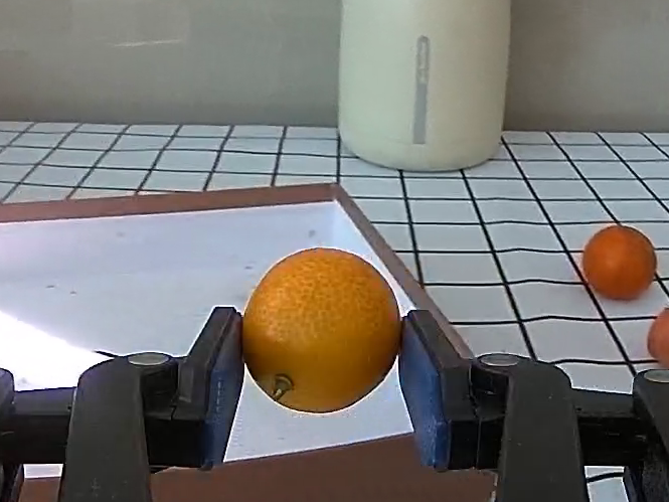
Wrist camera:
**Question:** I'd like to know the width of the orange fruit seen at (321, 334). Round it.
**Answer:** 0.03 m

